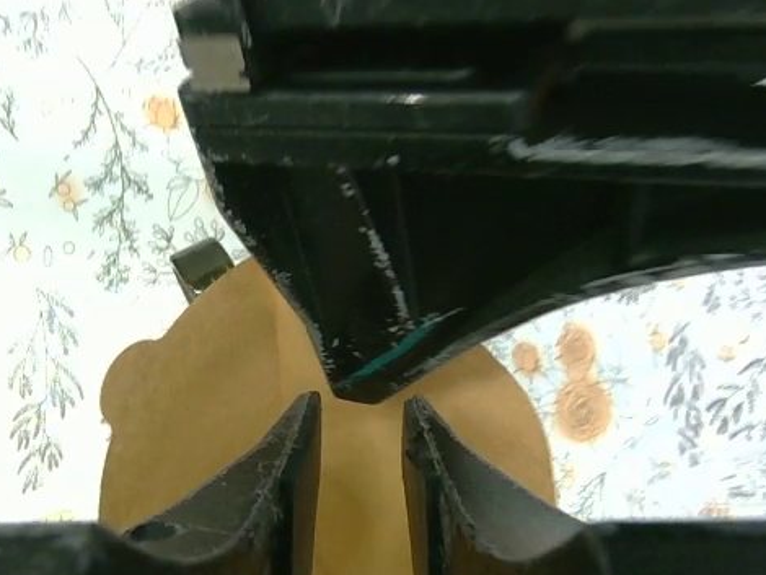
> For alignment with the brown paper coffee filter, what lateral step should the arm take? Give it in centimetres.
Left 2.4 centimeters.
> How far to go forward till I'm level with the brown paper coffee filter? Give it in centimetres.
0.8 centimeters.
